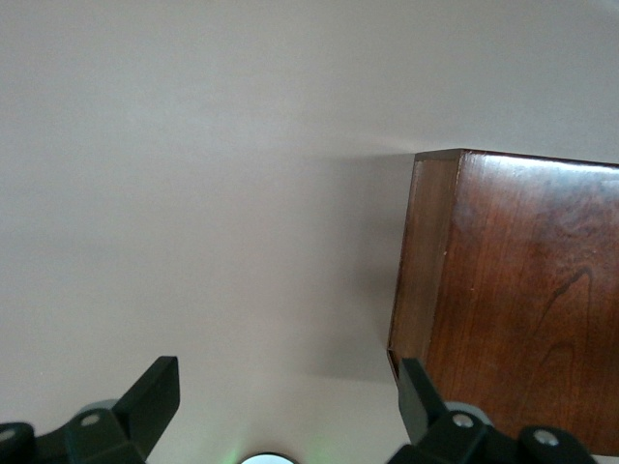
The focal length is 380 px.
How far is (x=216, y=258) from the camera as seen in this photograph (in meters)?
0.643

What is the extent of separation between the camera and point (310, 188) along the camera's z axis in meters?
0.615

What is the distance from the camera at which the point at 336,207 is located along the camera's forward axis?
2.031 feet

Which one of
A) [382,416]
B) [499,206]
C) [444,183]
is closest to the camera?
[499,206]

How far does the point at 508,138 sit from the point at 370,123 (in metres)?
0.219

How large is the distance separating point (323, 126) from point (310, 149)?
0.136ft

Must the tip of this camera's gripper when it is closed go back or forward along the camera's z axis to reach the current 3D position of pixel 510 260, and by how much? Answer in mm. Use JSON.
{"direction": "forward", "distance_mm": 247}

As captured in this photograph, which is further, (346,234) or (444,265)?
(346,234)

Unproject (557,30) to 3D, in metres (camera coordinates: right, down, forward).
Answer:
(0.368, -0.309, 0.559)

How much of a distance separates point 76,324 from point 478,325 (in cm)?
66.8

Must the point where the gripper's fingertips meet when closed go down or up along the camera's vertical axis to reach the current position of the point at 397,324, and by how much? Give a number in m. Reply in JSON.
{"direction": "down", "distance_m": 0.079}

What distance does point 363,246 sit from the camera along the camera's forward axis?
0.630 metres

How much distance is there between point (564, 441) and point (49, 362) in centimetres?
83.4

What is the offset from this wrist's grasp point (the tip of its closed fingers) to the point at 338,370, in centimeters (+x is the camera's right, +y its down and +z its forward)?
(5.8, 18.0, 50.9)

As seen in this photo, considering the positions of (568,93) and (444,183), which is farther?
(568,93)

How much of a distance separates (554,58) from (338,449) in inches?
29.87

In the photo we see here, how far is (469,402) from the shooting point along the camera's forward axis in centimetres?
44.6

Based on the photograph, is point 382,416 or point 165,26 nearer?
point 165,26

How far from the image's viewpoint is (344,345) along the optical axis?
664 millimetres

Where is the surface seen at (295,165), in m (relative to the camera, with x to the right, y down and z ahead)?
(-0.028, -0.114, 0.609)

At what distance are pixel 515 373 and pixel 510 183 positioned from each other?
22.3 cm

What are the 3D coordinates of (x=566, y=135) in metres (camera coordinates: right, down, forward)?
(0.400, -0.158, 0.585)

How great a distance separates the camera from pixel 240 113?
0.597 meters

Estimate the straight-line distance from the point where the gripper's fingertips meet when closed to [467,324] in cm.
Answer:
32.6

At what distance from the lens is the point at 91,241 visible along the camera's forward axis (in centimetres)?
64.5

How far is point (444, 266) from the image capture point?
1.367ft

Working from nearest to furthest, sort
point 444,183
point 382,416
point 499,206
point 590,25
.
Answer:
point 499,206
point 444,183
point 590,25
point 382,416
